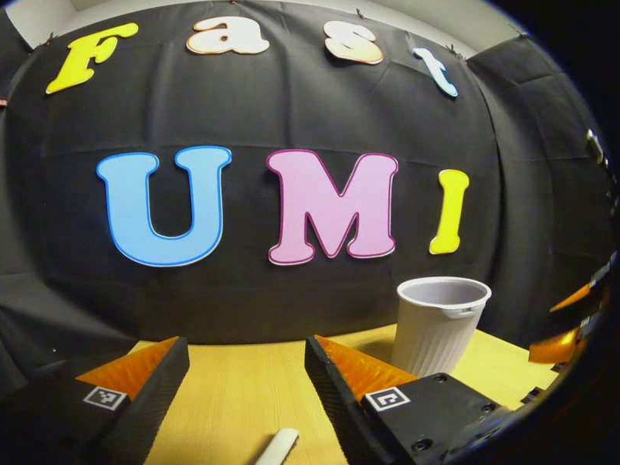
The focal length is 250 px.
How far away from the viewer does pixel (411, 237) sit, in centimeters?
61.5 centimeters
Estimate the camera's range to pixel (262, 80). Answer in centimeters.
44.9 centimeters
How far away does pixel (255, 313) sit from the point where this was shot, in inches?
20.3 inches
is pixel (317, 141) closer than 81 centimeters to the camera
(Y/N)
Y
